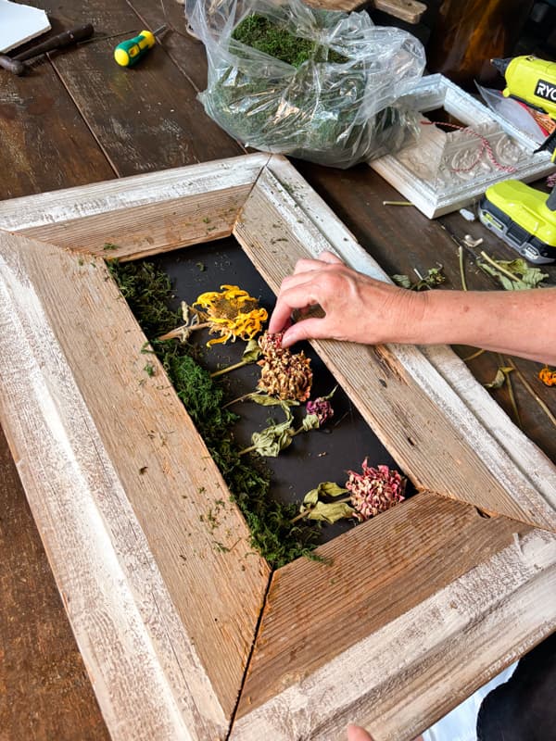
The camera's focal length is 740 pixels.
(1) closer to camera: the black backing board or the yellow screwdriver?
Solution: black backing board
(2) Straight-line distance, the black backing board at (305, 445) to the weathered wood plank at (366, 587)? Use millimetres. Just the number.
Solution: 163
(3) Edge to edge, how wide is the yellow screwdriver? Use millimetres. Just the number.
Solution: 34
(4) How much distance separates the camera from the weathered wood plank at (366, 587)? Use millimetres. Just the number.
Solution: 671
